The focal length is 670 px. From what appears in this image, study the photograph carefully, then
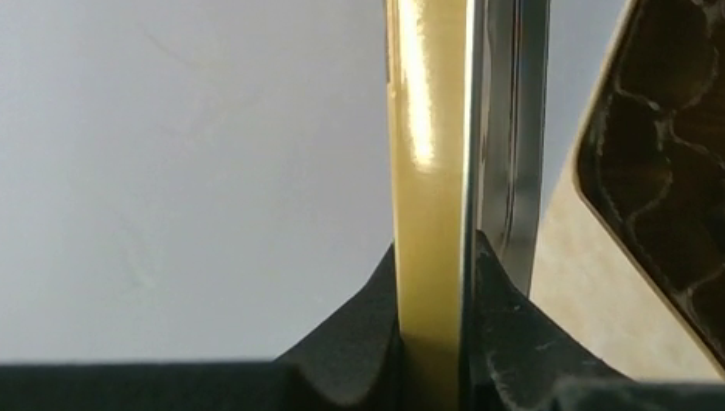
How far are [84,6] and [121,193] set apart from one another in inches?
4.63

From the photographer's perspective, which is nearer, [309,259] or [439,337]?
[439,337]

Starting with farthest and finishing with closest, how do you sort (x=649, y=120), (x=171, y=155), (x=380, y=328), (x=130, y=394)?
(x=171, y=155), (x=649, y=120), (x=380, y=328), (x=130, y=394)

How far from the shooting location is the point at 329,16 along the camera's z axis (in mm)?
386

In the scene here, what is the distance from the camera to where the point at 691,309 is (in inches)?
8.12

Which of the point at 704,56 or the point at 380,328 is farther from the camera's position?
the point at 704,56

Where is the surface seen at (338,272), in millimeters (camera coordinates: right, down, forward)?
(-16, 48, 496)

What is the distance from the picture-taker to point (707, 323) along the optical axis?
20.2 centimetres

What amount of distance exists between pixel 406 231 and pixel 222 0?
1.037 ft

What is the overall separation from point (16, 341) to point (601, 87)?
1.377ft

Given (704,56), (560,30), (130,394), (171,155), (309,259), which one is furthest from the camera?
(309,259)

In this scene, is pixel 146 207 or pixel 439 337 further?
pixel 146 207

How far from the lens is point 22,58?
378mm

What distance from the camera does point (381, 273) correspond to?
0.378 ft

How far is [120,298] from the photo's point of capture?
477 millimetres

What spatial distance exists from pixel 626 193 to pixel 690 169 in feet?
0.112

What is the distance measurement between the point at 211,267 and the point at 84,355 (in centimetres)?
11.4

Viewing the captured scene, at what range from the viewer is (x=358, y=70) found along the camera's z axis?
0.407 metres

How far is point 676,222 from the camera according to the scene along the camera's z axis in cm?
23.0

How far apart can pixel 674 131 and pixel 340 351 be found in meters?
0.182

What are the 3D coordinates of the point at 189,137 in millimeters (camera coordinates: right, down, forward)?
(-103, -42, 417)

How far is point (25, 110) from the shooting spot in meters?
0.395

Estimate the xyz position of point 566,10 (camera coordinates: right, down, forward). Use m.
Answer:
(0.122, -0.117, 0.385)
